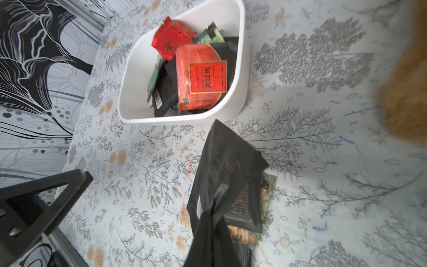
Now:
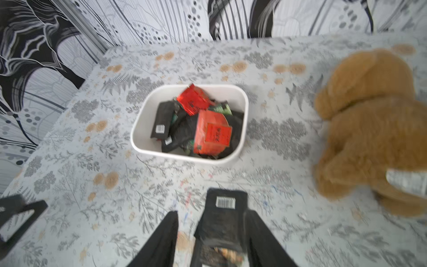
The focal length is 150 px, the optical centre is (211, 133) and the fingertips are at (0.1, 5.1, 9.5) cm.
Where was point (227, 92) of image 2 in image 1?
[213, 10]
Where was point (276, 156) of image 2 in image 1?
[305, 91]
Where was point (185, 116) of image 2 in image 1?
[163, 65]
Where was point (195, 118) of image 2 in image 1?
[174, 62]
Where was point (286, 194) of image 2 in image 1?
[324, 145]
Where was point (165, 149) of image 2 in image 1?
[157, 114]
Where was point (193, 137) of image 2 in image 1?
[177, 90]
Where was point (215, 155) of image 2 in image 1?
[210, 107]
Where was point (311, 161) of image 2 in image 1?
[374, 82]
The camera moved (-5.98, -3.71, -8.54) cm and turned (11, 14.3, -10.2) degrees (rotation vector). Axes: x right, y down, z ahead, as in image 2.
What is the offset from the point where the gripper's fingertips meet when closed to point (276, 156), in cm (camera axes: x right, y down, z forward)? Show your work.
In image 1: (305, 91)
Lens distortion: small, but non-square pixels can throw off triangulation
Estimated depth ≈ 29.7 cm
Right of the camera ≈ 13.0 cm
Down from the camera ≈ 4.3 cm
Offset = (right, down, depth) − fingertips = (13.0, 4.3, 29.7) − (0.1, 5.1, 9.5) = (12.9, -0.8, 20.2) cm
Between the fingers? no
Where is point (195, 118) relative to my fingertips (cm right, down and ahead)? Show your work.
In image 1: (174, 62)
Lens distortion: small
Corrected for the turn = (174, 62) rotated by (-11, -14.3, 10.2) degrees = (147, 82)
Disparity in x = 147 − 195 = -48 px
Pixels from centre = 147 − 211 = -64 px
Depth = (focal length × move right − pixels from centre × move ahead) / disparity = (150 × (-5.98) − (-64) × (-8.54)) / (-48) = (-897 − 546.56) / (-48) = -1443.56 / (-48) = 30.1 cm
Right of the camera ≈ -3.2 cm
Down from the camera ≈ -2.8 cm
Offset = (right, down, depth) − fingertips = (-3.2, -2.8, 30.1) − (0.1, 5.1, 9.5) = (-3.3, -7.9, 20.6) cm
Between the fingers? no
